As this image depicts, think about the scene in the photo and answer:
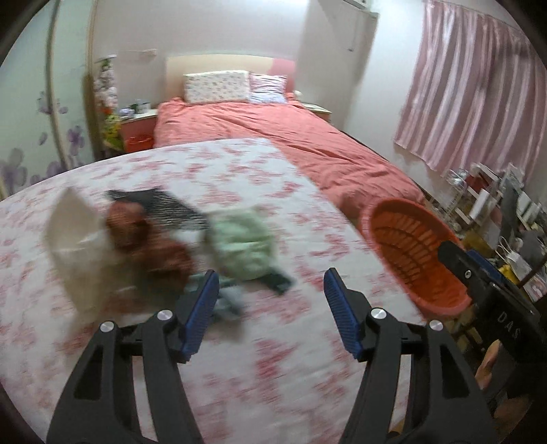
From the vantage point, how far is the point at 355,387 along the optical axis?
13.1cm

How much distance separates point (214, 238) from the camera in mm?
207

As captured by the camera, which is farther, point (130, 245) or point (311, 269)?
point (311, 269)

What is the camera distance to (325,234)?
10.56 inches

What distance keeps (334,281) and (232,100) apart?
209.5cm

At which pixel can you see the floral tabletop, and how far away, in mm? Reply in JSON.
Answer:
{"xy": [239, 178], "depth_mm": 339}

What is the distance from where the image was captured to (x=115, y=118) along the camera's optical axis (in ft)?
4.595

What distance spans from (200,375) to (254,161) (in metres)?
0.353

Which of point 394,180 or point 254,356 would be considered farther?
point 394,180

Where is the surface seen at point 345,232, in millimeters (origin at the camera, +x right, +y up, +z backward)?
(99, -11, -276)

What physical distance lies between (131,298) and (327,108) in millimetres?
3047

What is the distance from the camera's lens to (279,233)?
0.260m

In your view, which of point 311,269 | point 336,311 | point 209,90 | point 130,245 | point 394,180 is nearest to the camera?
point 336,311

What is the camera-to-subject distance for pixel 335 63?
2082 mm

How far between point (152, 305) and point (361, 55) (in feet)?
11.211

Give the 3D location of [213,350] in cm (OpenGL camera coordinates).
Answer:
(-4.9, -10.5, -14.8)

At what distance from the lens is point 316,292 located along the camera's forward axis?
204 millimetres

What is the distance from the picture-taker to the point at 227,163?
1.215ft
